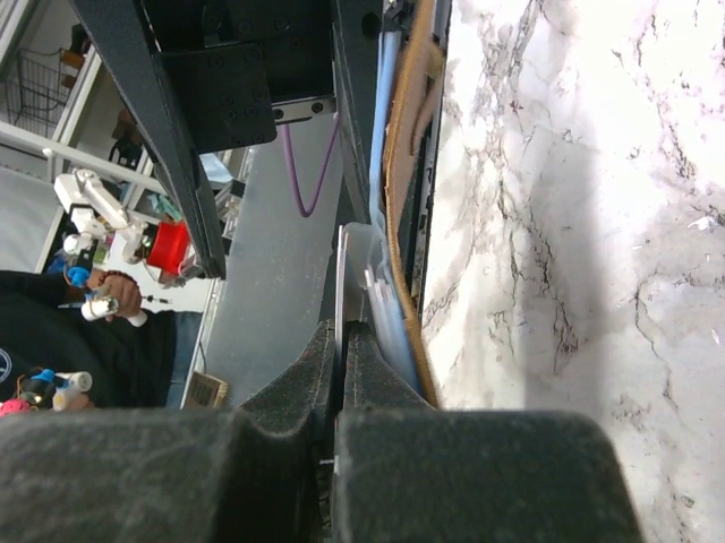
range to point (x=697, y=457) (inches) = 6.5
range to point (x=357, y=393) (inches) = 3.4
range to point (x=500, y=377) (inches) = 9.8
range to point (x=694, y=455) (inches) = 6.5
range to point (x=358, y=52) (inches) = 6.4
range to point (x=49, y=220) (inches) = 88.8
